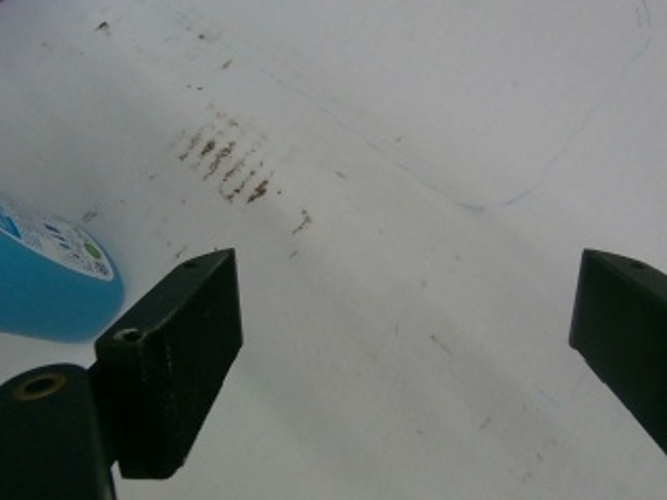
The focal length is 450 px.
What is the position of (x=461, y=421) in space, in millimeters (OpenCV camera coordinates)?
(59, 78, 203)

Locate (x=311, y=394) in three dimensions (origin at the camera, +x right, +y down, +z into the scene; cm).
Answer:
(-1.0, 7.0, 21.9)

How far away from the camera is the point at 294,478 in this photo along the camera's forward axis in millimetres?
209

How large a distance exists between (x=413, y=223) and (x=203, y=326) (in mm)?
170

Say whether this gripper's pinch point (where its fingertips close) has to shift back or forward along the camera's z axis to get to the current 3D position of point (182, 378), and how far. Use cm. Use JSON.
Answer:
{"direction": "back", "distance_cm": 3.8}

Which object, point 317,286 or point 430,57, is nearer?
point 317,286

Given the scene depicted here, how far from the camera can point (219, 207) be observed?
26.1 cm

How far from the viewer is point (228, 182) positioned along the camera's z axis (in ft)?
0.869

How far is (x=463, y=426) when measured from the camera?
0.663ft

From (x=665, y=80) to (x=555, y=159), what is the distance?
3.13 inches

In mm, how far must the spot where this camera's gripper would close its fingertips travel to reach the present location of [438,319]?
116

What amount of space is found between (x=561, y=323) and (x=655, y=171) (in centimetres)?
9.6

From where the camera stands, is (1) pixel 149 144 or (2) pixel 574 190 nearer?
(2) pixel 574 190

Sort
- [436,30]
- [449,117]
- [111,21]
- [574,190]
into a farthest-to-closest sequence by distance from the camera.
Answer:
[111,21] → [436,30] → [449,117] → [574,190]

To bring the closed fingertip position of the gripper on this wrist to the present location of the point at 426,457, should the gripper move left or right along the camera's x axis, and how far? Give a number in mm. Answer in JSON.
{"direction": "right", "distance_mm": 25}

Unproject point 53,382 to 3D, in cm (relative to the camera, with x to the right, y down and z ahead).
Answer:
(-4.0, 1.9, 6.7)

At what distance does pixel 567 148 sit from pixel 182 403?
0.234 meters

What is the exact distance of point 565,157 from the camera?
9.18 inches

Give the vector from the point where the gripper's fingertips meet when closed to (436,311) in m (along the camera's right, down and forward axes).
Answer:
(0.034, 0.024, 0.109)

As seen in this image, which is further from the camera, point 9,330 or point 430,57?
point 430,57

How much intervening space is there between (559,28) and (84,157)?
29.8 cm

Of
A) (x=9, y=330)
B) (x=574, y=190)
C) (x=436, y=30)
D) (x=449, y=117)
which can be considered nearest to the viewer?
(x=9, y=330)

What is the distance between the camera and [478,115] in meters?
0.250

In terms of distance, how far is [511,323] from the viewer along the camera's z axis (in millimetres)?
212

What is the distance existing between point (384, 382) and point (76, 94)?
26.9 cm

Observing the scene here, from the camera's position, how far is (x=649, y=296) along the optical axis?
0.242ft

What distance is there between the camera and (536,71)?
0.252 metres
